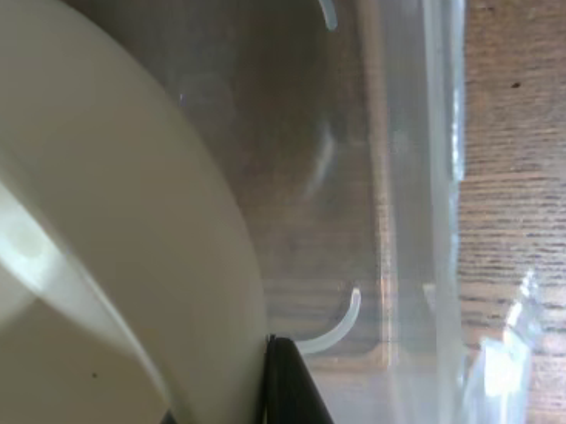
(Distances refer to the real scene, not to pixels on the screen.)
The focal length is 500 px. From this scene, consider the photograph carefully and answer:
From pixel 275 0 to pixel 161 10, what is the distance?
3.6 centimetres

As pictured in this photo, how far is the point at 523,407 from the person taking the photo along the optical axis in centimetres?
19.7

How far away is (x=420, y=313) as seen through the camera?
0.185m

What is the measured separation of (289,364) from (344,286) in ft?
0.338

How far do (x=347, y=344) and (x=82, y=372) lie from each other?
0.096 meters

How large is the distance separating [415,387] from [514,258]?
2.55 inches

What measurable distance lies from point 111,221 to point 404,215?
0.392ft

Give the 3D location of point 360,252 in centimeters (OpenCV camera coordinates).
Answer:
(2.6, 1.4, 17.7)

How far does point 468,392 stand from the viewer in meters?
0.197

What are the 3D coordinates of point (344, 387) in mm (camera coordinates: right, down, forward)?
(24, 69, 205)

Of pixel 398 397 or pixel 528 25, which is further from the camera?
pixel 398 397

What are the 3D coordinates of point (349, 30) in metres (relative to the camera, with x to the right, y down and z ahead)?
(0.019, -0.053, 0.145)

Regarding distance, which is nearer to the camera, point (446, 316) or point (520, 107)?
point (520, 107)

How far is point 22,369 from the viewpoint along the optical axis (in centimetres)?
15.4

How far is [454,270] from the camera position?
175 millimetres

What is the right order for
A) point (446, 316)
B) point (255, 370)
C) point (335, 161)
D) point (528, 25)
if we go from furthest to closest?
point (446, 316)
point (335, 161)
point (528, 25)
point (255, 370)

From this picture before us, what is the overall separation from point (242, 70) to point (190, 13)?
24mm

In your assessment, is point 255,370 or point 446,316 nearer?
point 255,370

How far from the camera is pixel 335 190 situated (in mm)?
168

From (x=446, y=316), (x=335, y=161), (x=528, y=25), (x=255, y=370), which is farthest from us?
(x=446, y=316)

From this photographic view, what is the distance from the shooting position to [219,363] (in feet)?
0.244

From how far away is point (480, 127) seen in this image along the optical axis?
15.3 centimetres

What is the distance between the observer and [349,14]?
143mm
